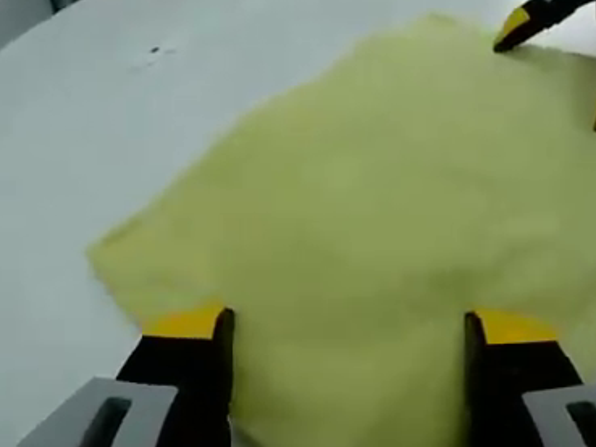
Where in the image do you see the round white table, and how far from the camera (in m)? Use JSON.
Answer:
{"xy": [75, 147], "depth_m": 0.218}

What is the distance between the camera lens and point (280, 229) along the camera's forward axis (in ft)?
0.485

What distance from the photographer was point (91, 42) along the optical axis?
353mm

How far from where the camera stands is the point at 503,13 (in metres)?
0.300

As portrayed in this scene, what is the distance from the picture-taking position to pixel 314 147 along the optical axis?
6.96 inches

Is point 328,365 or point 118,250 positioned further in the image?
point 118,250

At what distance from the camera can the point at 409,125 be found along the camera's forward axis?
0.185 metres

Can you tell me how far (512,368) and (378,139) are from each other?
137 mm

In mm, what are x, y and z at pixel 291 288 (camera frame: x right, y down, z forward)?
(-3, 25, 131)

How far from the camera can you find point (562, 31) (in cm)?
27.3

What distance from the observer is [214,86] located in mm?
239

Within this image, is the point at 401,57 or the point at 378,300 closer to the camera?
the point at 378,300

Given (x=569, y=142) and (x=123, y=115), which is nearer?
(x=569, y=142)

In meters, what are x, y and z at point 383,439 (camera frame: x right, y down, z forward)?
(0.024, 0.074, 0.096)

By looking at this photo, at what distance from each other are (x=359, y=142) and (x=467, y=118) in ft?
0.243

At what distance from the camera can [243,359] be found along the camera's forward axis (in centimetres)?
11.8

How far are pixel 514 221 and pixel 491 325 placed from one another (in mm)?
61

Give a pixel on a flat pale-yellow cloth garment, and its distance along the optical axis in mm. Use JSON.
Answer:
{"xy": [398, 196], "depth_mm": 151}
